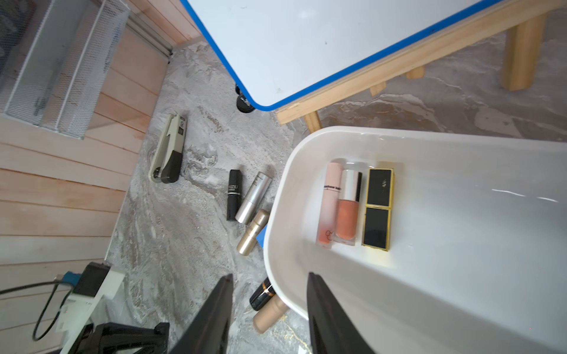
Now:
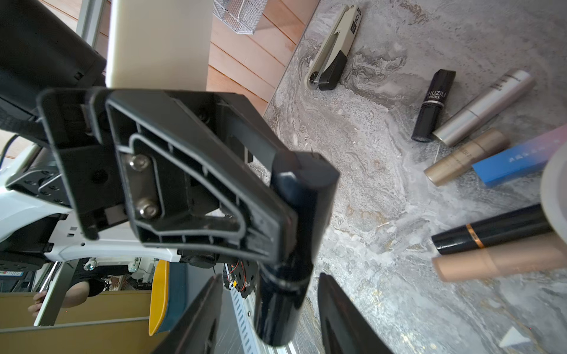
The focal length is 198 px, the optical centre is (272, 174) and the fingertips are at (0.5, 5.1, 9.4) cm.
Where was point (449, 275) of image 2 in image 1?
[262, 327]
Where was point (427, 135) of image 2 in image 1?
[234, 218]
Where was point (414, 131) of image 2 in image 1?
[227, 215]
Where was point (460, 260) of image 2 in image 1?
[264, 312]
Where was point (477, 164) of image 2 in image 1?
[259, 234]
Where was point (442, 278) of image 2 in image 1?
[260, 331]
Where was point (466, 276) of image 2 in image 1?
[270, 322]
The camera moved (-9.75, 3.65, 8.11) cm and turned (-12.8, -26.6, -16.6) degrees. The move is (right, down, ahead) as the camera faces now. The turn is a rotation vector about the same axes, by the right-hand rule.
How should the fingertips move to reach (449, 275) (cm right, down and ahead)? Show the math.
Match in image 1: (262, 327)
Lens distortion: small
Corrected for the turn = (262, 327) rotated by (12.8, 26.6, 16.6) degrees = (317, 275)
Parallax in x = 317 − 449 = -132 px
Pixels from centre = 317 − 272 = 45 px
Depth = (focal length × move right − pixels from centre × move ahead) / parallax = (198 × (-9.75) − 45 × 8.11) / (-132) = (-1930.5 − 364.95) / (-132) = -2295.45 / (-132) = 17.4 cm
Right of the camera ≈ 15.6 cm
Down from the camera ≈ 8.3 cm
From the fingertips = (right, down, depth) − fingertips = (15.6, 8.3, 17.4) − (0.5, 5.1, 9.4) = (15.1, 3.2, 8.0) cm
Between the fingers? no
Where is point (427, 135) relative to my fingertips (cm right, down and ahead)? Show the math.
Match in image 1: (234, 218)
Lens distortion: small
Corrected for the turn = (234, 218) rotated by (12.8, 26.6, 16.6) degrees = (322, 174)
Parallax in x = 322 − 427 = -105 px
Pixels from centre = 322 − 272 = 50 px
Depth = (focal length × move right − pixels from centre × move ahead) / parallax = (198 × (-9.75) − 50 × 8.11) / (-105) = (-1930.5 − 405.5) / (-105) = -2336 / (-105) = 22.2 cm
Right of the camera ≈ 17.4 cm
Down from the camera ≈ -4.1 cm
From the fingertips = (right, down, depth) − fingertips = (17.4, -4.1, 22.2) − (0.5, 5.1, 9.4) = (16.9, -9.2, 12.8) cm
Between the fingers? no
